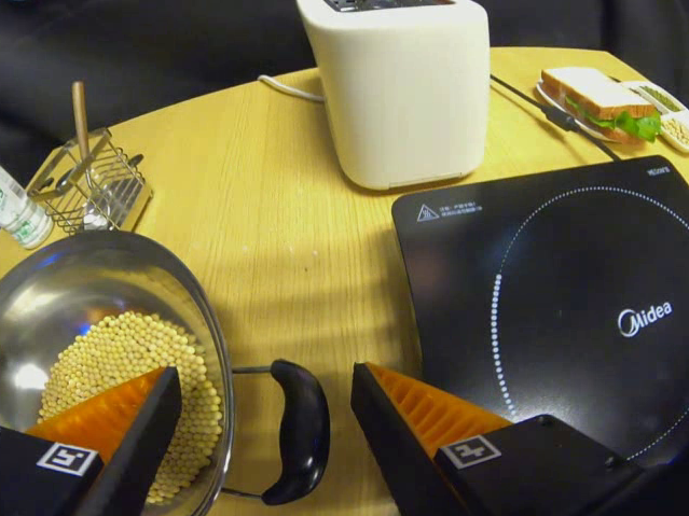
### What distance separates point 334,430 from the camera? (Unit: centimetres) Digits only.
18.8

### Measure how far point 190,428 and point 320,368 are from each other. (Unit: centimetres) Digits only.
9.5

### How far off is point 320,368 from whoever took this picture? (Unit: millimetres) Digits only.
215

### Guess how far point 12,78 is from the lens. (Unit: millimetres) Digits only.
340

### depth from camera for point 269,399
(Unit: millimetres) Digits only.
205

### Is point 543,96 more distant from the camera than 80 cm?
nope

